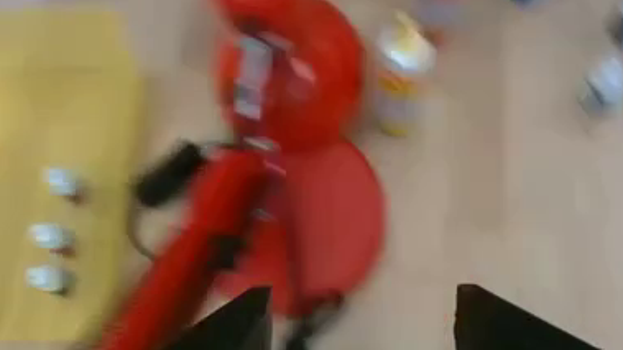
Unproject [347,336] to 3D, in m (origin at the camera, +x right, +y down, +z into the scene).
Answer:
(0.026, 0.115, 0.371)

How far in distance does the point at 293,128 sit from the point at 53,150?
0.219 m

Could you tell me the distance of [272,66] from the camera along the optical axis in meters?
0.333

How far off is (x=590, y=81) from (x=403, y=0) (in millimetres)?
174

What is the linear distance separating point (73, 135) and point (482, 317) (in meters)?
0.441

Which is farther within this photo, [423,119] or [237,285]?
[423,119]

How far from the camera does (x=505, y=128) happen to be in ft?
1.404

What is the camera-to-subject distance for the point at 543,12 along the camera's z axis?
18.60 inches

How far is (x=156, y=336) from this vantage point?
196 millimetres

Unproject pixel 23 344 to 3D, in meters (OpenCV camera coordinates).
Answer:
(-0.215, 0.127, 0.389)

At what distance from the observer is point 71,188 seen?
0.402 m

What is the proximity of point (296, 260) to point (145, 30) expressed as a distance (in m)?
0.270

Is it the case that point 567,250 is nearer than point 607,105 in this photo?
Yes

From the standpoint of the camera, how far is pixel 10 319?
395 millimetres

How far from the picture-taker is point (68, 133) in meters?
0.459

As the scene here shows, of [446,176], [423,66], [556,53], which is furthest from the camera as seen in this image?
[556,53]

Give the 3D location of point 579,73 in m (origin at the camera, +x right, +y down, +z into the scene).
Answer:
(0.222, -0.084, 0.444)

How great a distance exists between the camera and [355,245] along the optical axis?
0.373 m

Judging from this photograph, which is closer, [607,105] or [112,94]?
[607,105]

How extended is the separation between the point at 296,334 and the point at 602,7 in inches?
15.06

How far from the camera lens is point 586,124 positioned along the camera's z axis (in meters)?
0.424

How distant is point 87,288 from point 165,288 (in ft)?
0.734

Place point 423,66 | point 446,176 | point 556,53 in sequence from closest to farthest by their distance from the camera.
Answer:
point 423,66 < point 446,176 < point 556,53
